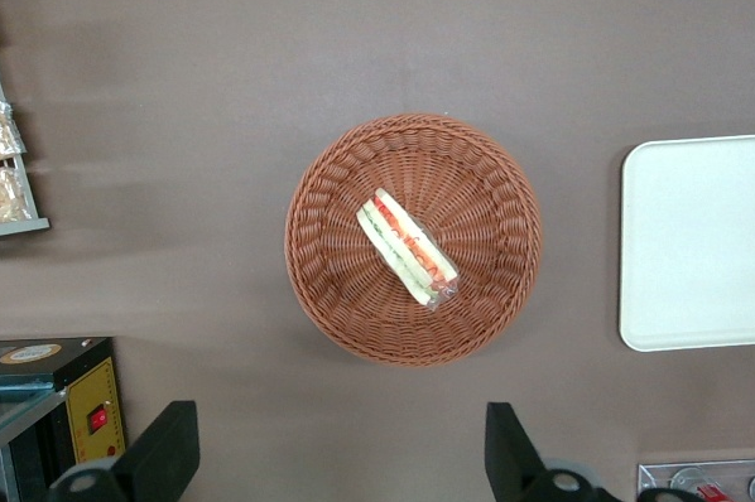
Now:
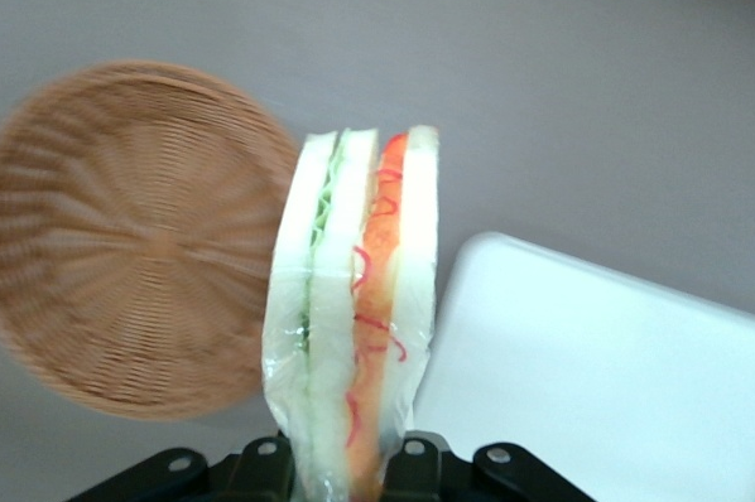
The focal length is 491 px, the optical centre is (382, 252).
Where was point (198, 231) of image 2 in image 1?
[432, 223]
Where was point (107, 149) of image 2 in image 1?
[352, 191]
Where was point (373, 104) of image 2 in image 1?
[520, 84]
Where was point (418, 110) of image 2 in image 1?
[554, 75]
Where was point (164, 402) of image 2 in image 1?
[459, 345]
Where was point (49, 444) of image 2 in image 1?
[379, 405]
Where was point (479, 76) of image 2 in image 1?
[591, 32]
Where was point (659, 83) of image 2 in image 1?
out of view
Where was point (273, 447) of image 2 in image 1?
on the gripper
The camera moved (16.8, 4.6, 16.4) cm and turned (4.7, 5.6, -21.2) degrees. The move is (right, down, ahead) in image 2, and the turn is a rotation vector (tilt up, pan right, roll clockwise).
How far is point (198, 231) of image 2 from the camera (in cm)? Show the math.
In image 1: (432, 223)
Lens distortion: small
With the camera's turn undone = (432, 223) rotated by (-4.7, -5.6, 21.2) degrees = (385, 274)
Parallax in x = 385 − 198 = 187 px
Pixels from centre = 385 − 382 = 3 px
Depth = (focal length × move right − pixels from centre × move ahead) / parallax = (491 × 16.8 − 3 × 16.4) / 187 = (8248.8 − 49.2) / 187 = 8199.6 / 187 = 43.8 cm
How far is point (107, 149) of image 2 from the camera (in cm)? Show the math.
In image 1: (352, 191)
Lens distortion: small
With the camera's turn undone = (352, 191) rotated by (-4.7, -5.6, 21.2) degrees = (322, 215)
Parallax in x = 322 − 107 = 215 px
Pixels from centre = 322 − 382 = -60 px
Depth = (focal length × move right − pixels from centre × move ahead) / parallax = (491 × 16.8 − (-60) × 16.4) / 215 = (8248.8 − (-984)) / 215 = 9232.8 / 215 = 42.9 cm
